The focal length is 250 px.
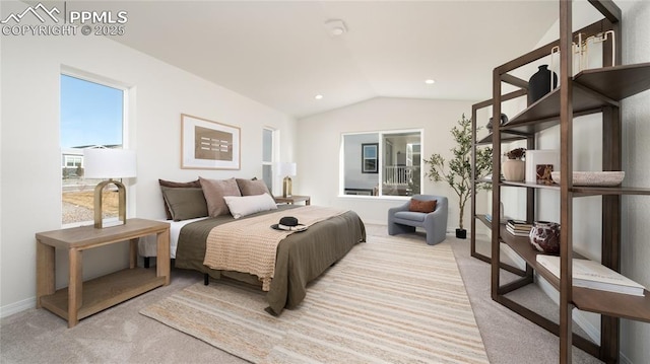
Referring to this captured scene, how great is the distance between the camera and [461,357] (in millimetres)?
1508

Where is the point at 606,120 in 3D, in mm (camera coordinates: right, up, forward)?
(1657, 364, 1476)

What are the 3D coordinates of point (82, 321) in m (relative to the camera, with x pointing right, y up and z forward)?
(-1.78, -1.03, 1.84)

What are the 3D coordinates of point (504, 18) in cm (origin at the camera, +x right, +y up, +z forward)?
(159, 145, 222)

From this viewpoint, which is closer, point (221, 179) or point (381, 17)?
point (381, 17)

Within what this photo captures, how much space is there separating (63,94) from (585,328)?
15.5 ft

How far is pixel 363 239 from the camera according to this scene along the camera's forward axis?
3.91m

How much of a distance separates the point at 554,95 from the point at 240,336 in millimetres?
2374

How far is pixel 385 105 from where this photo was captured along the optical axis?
17.5 ft

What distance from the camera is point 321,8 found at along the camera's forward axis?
2.39m

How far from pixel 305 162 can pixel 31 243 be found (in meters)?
4.61

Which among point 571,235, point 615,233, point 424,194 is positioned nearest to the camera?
point 571,235

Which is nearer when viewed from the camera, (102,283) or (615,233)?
(615,233)

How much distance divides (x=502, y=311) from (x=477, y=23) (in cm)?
253

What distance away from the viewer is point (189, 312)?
1.97 m

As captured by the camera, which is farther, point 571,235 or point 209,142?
point 209,142

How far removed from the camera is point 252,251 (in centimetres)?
213

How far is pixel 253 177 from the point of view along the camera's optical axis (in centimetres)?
465

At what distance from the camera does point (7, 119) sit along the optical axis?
1.93 metres

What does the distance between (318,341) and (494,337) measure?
3.90 feet

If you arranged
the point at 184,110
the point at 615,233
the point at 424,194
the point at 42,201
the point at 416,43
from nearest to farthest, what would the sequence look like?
1. the point at 615,233
2. the point at 42,201
3. the point at 416,43
4. the point at 184,110
5. the point at 424,194

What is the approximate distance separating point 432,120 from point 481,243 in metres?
2.45

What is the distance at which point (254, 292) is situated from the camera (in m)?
2.34
